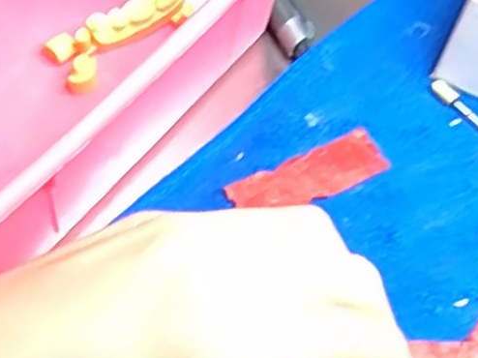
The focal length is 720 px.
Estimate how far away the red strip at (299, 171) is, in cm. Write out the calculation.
Edges: (236, 207), (376, 145)
Physical size: about 5.4 cm
Size in the image = sqrt((376 - 236)^2 + (207 - 145)^2) = 153 px
Depth = focal length * physical size / size in the image = 720 * 5.4 / 153 = 25.4 cm
